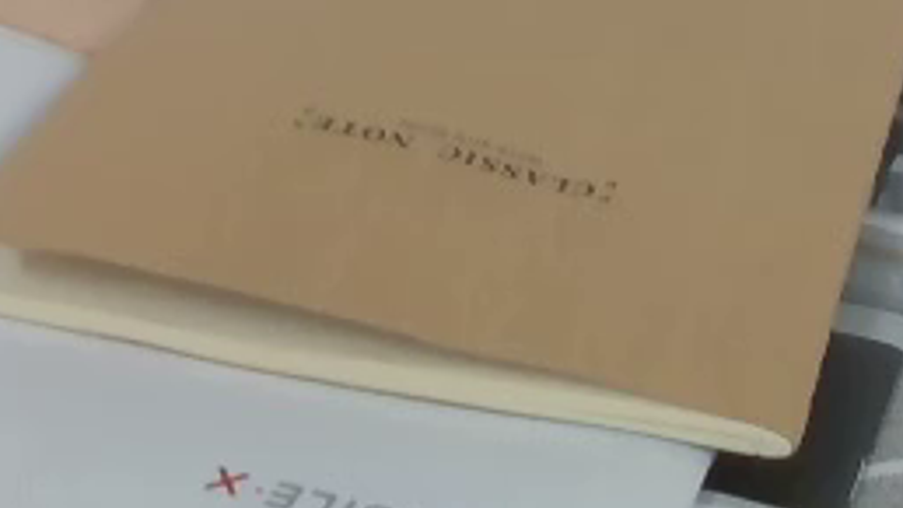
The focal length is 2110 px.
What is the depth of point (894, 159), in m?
0.399
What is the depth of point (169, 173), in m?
0.362
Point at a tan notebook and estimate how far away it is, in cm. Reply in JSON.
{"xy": [502, 120], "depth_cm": 38.1}
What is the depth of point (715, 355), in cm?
33.3
